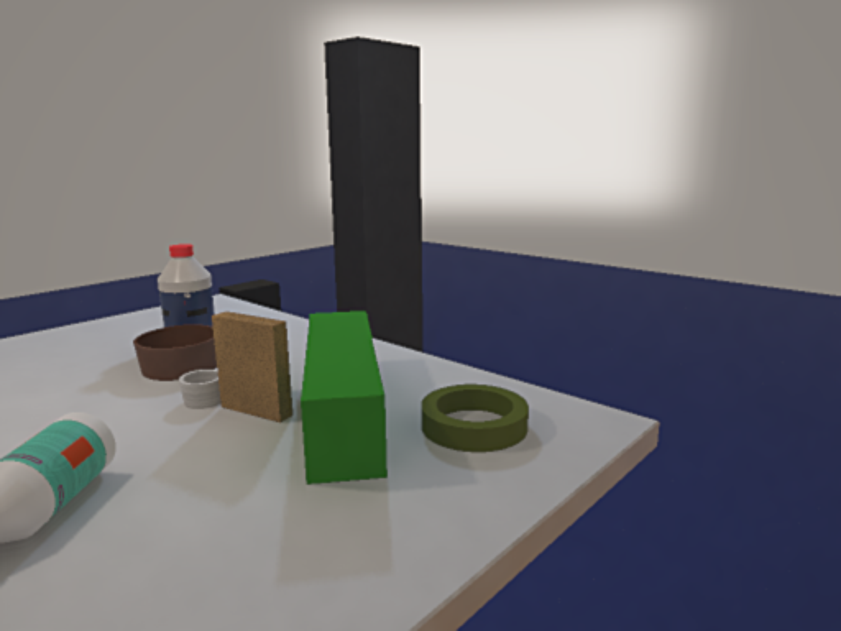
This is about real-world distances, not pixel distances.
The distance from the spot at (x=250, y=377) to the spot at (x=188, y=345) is 5.9 inches.
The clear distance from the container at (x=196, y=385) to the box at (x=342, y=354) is 3.7 inches.
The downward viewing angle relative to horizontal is 16°.
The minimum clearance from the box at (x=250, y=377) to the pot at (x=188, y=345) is 3.8 inches.
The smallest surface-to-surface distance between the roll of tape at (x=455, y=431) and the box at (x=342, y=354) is 1.6 inches.
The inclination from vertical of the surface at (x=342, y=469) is 0°.
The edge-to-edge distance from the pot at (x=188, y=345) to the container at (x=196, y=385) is 2.1 inches.
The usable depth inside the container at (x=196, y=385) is 1.1 inches.
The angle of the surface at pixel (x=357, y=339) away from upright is 90°.
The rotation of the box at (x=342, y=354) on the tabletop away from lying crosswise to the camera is 82°.
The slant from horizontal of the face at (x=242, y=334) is 90°.
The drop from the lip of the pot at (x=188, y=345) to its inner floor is 1.5 inches.
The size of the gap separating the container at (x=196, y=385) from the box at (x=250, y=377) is 0.3 inches.
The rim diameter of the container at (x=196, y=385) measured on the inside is 1.5 inches.
